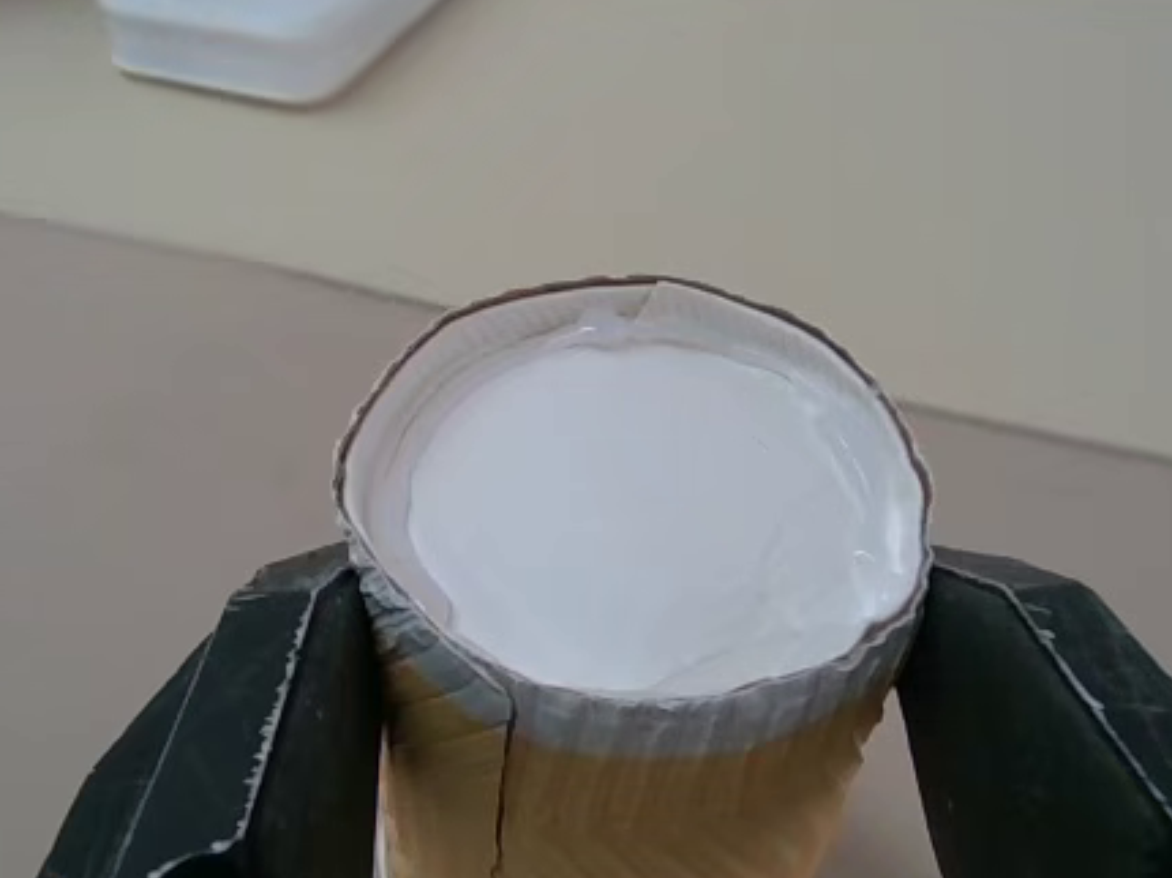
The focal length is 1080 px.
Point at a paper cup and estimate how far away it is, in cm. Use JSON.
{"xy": [633, 503], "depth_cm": 9.5}
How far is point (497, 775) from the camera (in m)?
0.09
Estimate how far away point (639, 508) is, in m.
0.09
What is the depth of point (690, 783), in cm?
8.3
